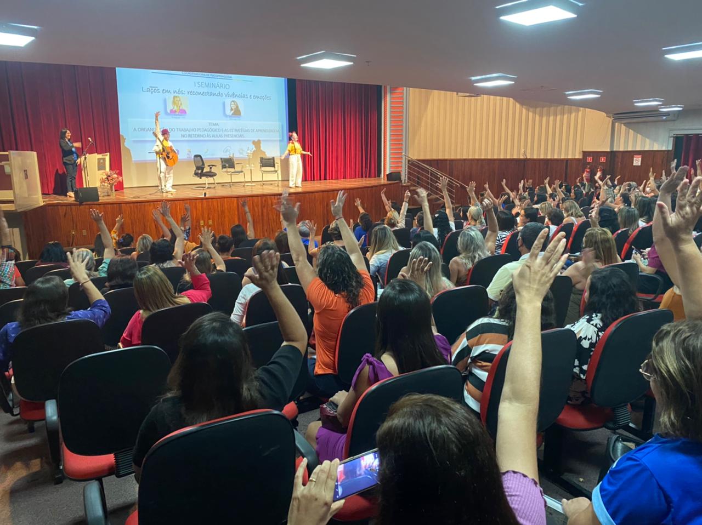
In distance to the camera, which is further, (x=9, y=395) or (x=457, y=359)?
(x=9, y=395)

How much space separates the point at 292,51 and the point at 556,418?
4623mm

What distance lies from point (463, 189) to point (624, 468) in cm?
1580

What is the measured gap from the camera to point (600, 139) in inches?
611

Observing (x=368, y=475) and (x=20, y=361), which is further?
(x=20, y=361)

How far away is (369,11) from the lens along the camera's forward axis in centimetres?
380

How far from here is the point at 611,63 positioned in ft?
19.9

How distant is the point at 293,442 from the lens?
59.5 inches

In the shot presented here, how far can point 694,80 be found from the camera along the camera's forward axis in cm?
751

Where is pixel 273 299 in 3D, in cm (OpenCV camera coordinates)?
(-28, 14, 182)

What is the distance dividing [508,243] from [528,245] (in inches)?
45.0

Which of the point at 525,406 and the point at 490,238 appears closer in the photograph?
the point at 525,406

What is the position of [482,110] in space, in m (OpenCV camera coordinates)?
(4.49, -5.19, 16.89)

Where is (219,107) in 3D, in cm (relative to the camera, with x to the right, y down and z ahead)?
(-336, -397, 1266)

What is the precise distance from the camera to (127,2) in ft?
11.6

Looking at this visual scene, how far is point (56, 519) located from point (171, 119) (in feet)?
36.7

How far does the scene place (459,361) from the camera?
2.32m

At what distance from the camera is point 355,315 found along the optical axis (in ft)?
8.88

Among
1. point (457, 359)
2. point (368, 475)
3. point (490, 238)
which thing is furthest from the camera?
point (490, 238)

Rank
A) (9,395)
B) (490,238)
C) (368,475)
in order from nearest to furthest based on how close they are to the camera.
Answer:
(368,475), (9,395), (490,238)

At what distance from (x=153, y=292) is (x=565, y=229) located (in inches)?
190

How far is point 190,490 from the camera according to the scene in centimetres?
140

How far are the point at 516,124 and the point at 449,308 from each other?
15.4m
